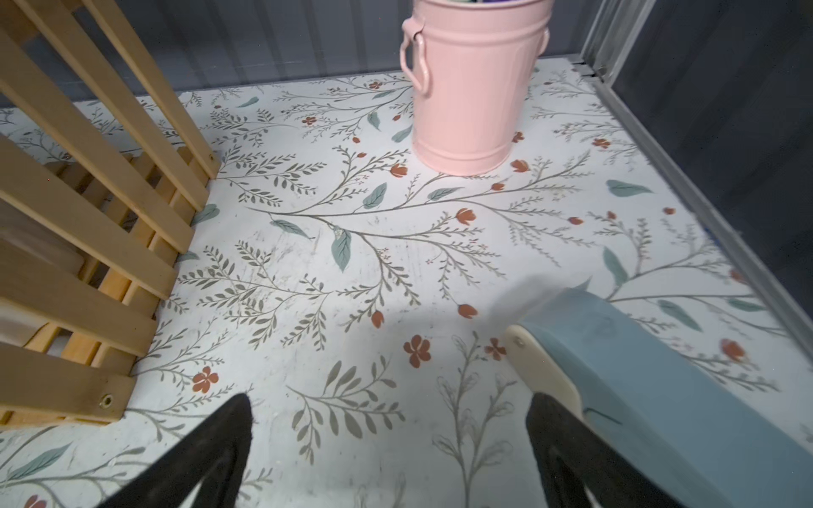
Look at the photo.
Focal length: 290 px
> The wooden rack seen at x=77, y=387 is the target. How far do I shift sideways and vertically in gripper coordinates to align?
161 mm to the left / 33 mm down
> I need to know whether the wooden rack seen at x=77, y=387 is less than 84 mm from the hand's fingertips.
no
